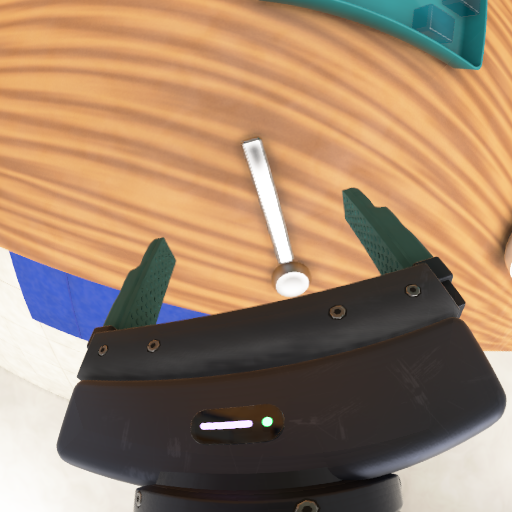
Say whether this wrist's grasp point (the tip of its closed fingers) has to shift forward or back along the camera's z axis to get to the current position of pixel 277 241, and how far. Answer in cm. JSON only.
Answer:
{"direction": "forward", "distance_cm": 9.3}

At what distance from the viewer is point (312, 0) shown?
109 mm

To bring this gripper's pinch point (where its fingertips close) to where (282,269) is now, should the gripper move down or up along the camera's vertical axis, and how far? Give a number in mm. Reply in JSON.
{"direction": "down", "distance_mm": 32}

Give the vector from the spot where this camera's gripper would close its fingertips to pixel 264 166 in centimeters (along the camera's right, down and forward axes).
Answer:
(0.9, -5.6, 4.9)

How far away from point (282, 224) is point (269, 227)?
12 millimetres

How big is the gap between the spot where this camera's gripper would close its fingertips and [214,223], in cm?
9.6

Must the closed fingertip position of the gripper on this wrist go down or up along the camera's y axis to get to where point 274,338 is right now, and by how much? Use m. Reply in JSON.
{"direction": "down", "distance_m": 0.037}

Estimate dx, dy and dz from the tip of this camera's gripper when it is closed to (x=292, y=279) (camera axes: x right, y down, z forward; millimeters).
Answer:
(40, 42, 114)

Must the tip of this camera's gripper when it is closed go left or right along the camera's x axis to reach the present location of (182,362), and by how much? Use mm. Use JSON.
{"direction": "left", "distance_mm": 17}

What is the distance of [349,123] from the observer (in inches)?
7.32

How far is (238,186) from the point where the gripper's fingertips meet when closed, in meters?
0.081

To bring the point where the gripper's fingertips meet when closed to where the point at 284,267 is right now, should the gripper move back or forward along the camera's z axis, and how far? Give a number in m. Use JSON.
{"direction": "forward", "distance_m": 0.111}

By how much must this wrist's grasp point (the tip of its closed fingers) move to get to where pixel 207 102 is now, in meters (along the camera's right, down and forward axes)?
(-0.037, -0.104, 0.023)

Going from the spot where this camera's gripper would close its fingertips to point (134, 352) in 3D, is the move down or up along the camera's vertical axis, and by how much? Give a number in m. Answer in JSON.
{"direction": "down", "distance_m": 0.046}

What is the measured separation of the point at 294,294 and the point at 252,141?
167 mm

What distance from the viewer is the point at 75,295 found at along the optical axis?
1.298 metres

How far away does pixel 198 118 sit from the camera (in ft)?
0.596

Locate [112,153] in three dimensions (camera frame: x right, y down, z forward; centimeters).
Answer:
(-12.9, -9.2, 19.2)

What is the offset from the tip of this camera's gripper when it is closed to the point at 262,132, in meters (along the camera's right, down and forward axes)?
(0.007, -0.083, 0.039)
